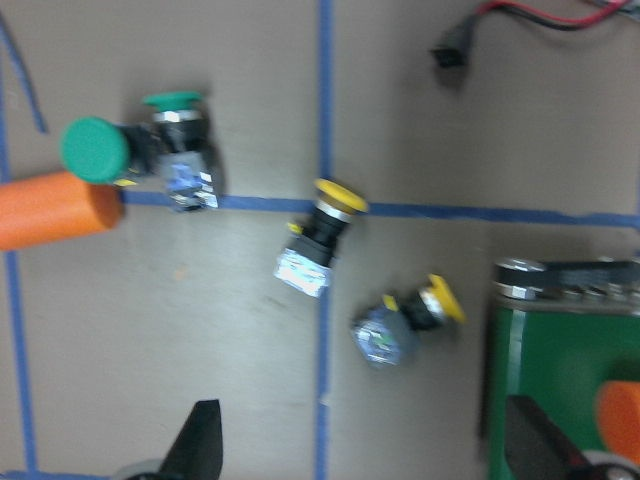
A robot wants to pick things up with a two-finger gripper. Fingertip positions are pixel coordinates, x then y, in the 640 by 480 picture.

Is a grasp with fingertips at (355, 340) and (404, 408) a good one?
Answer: No

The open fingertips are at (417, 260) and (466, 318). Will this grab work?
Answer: Yes

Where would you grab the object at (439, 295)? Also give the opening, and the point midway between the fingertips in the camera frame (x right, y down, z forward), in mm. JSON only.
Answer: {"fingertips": [[378, 283], [423, 343]], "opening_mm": 59, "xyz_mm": [60, 55, 354]}

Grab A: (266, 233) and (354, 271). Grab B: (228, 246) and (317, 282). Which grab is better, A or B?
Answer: A

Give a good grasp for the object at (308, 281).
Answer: [[278, 216], [353, 250]]

